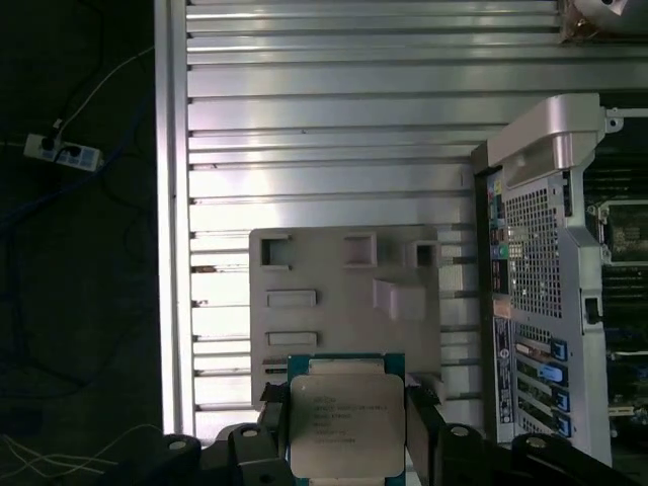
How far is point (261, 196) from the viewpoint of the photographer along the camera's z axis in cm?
46.9

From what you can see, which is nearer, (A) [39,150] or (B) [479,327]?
(B) [479,327]

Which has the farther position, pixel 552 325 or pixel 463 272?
pixel 463 272

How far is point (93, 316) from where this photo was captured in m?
1.252

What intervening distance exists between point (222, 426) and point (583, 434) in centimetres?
35.7

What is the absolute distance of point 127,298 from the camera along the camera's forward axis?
4.127 feet

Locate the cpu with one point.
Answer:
(346,419)

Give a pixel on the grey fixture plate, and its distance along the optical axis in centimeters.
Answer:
(344, 305), 45.8 centimeters

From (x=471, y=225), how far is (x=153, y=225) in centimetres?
107.1

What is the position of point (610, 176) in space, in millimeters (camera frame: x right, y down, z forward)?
(330, -82, 456)

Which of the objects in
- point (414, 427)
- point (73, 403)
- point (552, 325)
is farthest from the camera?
point (73, 403)

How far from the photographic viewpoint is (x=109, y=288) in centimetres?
125.6

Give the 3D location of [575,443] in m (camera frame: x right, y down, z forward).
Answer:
(0.201, 0.156, 0.315)

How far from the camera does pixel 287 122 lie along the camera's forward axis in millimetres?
471

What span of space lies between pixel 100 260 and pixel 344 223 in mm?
1077

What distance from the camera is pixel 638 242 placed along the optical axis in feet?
1.489

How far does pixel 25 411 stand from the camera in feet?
4.079

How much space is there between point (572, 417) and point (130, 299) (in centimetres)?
124.4

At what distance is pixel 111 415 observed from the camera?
4.109 feet
